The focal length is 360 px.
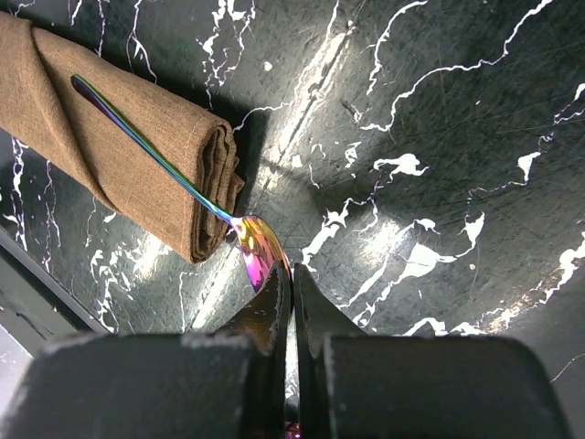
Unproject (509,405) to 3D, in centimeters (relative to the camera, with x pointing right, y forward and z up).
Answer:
(1.8, 2.9, -1.5)

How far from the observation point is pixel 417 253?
17.5cm

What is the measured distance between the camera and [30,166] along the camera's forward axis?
0.301m

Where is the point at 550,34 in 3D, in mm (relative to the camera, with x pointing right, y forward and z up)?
(90, 125, 67)

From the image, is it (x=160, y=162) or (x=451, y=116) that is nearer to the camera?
(x=451, y=116)

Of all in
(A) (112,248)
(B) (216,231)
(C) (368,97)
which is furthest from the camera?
(A) (112,248)

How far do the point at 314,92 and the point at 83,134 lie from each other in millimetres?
151

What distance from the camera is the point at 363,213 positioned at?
18.0 centimetres

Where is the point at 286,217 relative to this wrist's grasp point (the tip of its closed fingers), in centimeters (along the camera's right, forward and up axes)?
(-0.4, 5.2, 2.3)

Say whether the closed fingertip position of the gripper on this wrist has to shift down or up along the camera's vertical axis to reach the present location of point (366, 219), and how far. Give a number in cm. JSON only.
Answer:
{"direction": "up", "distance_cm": 2.1}

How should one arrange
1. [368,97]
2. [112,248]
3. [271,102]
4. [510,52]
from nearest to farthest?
1. [510,52]
2. [368,97]
3. [271,102]
4. [112,248]

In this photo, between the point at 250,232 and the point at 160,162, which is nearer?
the point at 250,232

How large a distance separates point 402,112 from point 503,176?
0.162 ft

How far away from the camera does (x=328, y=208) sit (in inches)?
7.40

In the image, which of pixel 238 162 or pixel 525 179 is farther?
pixel 238 162

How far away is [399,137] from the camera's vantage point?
0.523 feet

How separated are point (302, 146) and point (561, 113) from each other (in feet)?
0.355

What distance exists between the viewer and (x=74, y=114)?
0.727 feet

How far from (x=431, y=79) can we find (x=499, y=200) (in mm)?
58

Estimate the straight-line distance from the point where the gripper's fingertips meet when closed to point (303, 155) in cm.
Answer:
6.5

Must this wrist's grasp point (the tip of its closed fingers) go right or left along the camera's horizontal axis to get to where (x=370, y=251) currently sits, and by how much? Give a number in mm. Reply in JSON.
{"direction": "right", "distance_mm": 40}

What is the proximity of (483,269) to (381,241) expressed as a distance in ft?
0.156

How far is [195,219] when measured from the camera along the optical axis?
0.626ft

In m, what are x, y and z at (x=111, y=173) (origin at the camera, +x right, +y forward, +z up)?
(-0.115, 0.221, 0.031)

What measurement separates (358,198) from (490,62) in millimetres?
78

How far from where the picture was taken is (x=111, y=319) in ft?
1.081

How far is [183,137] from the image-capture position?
0.170 meters
